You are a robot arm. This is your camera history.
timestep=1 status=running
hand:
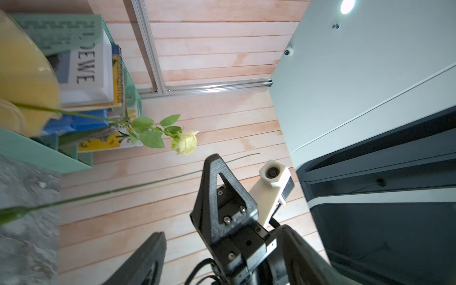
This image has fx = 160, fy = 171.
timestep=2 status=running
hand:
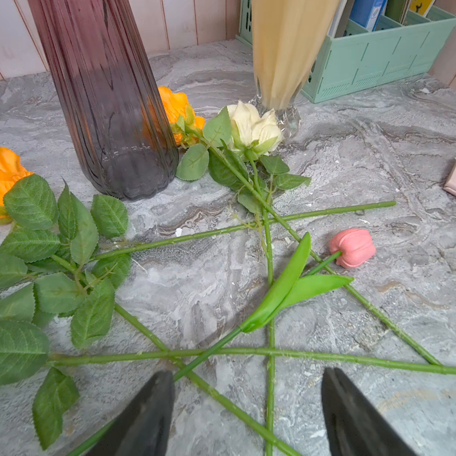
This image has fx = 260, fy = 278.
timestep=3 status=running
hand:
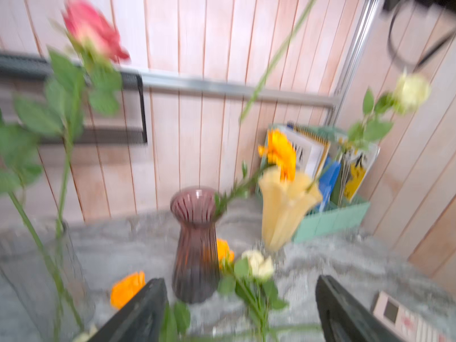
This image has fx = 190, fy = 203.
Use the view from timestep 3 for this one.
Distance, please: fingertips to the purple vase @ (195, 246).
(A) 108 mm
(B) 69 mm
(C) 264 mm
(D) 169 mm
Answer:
C
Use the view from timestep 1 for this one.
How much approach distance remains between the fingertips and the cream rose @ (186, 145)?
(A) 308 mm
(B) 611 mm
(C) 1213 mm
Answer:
A
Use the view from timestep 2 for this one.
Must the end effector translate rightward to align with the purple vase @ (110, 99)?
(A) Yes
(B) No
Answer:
B
